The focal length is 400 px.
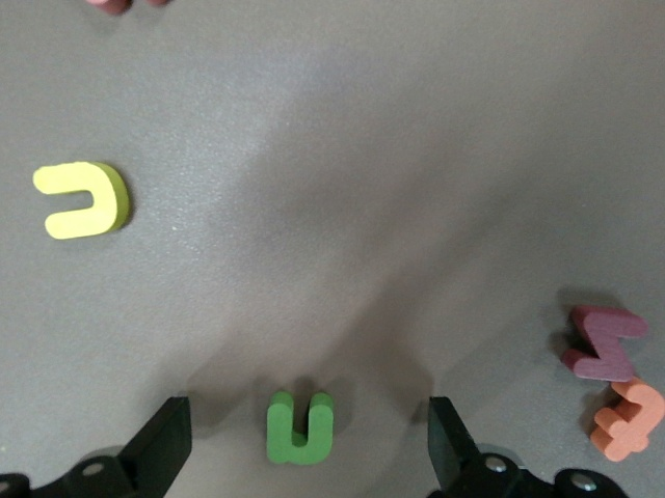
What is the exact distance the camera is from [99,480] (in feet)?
0.32

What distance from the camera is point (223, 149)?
13.1cm

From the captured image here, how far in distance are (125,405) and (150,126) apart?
0.10 meters

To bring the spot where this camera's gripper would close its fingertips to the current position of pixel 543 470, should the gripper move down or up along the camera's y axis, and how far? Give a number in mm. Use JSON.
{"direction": "down", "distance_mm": 22}

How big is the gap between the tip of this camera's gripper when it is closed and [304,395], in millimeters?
20

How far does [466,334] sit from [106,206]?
0.13m

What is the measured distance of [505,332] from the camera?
5.64 inches

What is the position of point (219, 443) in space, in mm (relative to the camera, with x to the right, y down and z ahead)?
(-43, 71, 150)

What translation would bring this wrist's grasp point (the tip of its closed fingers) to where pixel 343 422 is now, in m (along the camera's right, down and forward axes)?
(0.013, 0.001, -0.015)

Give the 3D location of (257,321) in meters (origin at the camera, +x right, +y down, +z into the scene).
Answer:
(-0.028, 0.024, 0.141)

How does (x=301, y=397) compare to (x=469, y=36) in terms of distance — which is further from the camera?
(x=301, y=397)

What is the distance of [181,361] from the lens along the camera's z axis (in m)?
0.14

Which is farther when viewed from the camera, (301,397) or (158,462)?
(301,397)

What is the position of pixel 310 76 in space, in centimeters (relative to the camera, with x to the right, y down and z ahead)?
(-0.8, -5.6, 12.6)

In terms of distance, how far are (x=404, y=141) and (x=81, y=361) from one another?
13.7 centimetres

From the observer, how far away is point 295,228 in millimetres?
135

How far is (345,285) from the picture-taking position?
139 millimetres

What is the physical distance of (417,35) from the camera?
12.4cm

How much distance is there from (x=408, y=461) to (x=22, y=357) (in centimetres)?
14.6

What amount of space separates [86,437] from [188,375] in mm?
47

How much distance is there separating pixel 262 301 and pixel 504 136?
3.85 inches

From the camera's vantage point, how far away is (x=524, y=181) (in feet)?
0.44

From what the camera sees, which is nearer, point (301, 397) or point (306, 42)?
point (306, 42)

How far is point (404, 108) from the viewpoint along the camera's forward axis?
5.05 inches

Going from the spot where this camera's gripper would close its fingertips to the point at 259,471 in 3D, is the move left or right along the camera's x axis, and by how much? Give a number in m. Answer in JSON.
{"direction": "left", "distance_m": 0.019}
